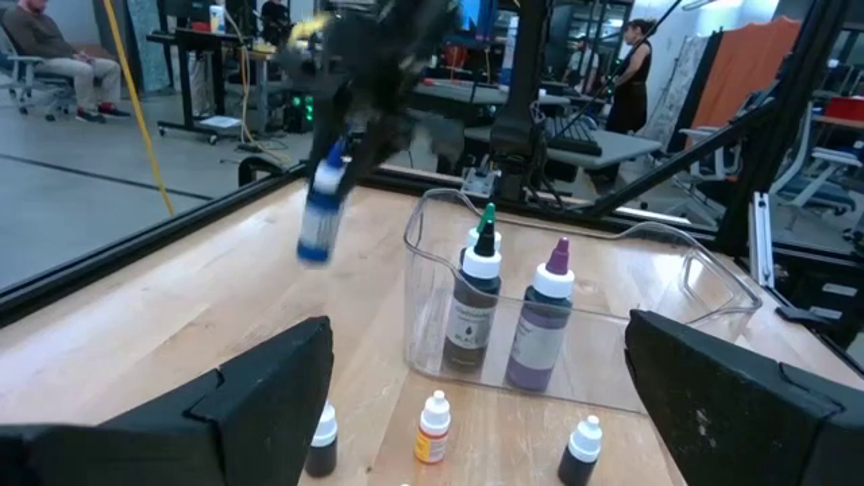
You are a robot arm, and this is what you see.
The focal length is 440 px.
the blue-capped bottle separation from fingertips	0.29m.
